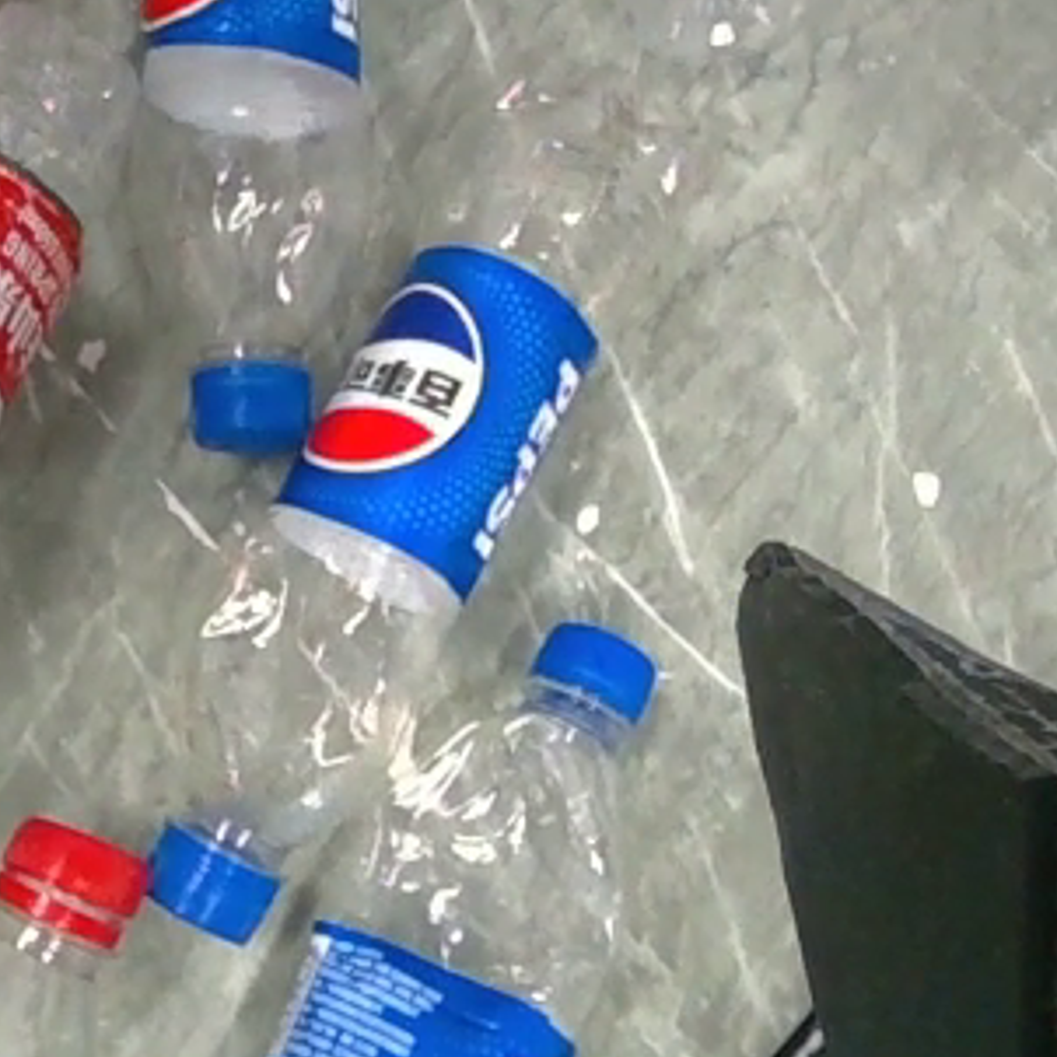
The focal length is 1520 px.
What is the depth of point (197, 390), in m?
0.38
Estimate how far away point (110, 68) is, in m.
0.37
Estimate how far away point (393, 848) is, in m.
0.37
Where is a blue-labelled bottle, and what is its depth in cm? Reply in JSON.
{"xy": [460, 943], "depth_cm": 36.2}
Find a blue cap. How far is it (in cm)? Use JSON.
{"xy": [204, 880], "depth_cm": 33.5}
